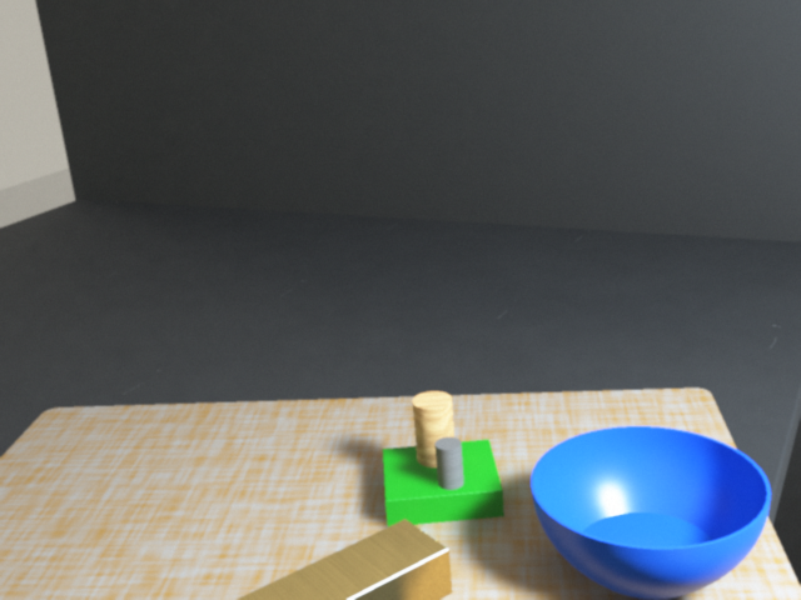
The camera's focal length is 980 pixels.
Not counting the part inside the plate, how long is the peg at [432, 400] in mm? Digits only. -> 46
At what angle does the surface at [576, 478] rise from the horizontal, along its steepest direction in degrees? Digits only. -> 65
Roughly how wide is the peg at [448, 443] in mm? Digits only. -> 18
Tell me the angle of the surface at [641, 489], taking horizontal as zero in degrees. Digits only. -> 52
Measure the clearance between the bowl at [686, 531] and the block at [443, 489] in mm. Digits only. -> 38
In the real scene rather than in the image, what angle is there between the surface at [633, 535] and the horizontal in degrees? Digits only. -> 0
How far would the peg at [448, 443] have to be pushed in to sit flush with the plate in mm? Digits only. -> 31
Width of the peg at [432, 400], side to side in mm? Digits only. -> 28
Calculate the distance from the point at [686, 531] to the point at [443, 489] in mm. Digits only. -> 159
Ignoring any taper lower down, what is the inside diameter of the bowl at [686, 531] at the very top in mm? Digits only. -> 135
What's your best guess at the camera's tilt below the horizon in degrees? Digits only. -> 20
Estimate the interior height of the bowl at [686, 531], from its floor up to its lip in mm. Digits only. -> 50
